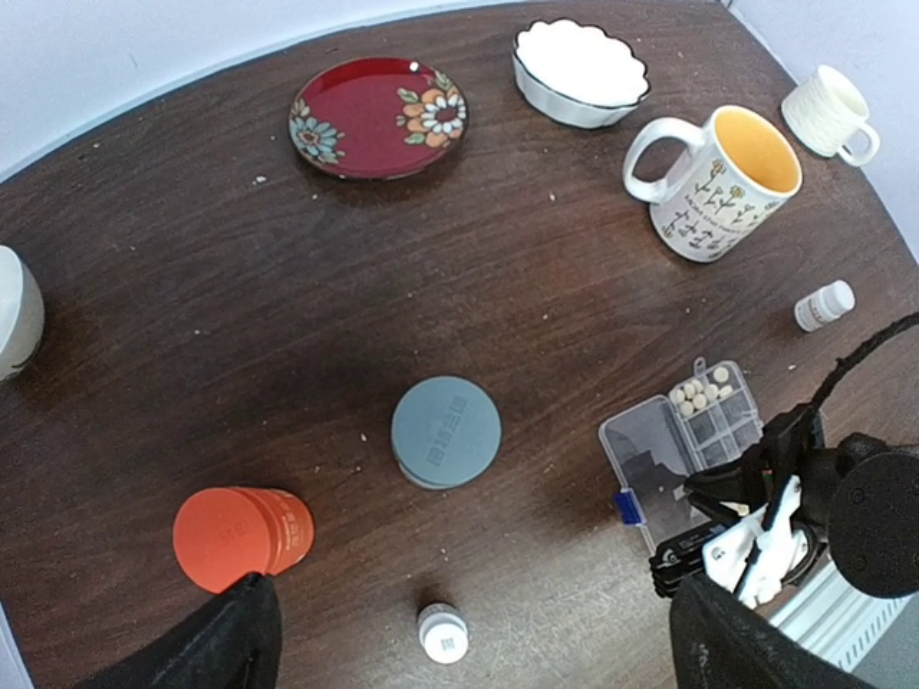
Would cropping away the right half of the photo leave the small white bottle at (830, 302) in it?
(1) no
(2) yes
(1) no
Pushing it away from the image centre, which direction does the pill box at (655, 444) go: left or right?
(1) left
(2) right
(2) right
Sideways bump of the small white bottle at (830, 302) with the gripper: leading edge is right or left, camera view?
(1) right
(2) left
(1) right
